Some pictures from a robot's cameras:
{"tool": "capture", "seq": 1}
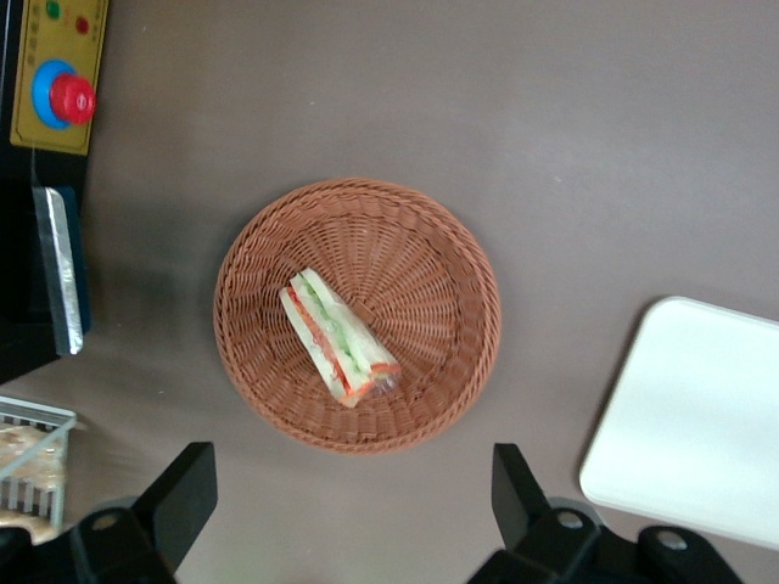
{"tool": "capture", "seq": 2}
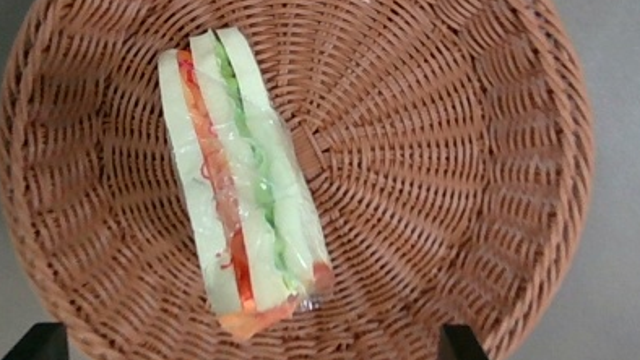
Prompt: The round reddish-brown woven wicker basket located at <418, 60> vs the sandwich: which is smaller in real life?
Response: The sandwich.

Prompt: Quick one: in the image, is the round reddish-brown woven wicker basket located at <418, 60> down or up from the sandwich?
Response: Up.

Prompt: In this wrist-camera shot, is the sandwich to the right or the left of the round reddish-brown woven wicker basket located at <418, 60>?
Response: Left.

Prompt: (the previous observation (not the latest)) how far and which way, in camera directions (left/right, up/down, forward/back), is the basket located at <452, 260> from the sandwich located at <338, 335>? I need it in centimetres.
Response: 11.3 centimetres right, 7.3 centimetres up and 4.6 centimetres forward.

